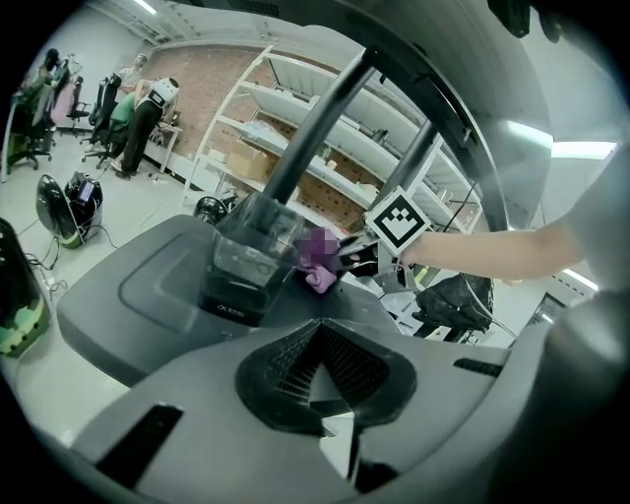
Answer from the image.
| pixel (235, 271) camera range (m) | 0.10 |
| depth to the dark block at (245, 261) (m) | 0.10 |
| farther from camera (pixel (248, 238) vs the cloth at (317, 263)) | cloth at (317, 263) |
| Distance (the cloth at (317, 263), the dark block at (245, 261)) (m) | 0.15 |
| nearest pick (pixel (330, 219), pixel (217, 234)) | pixel (217, 234) |
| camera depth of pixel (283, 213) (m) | 0.17 |
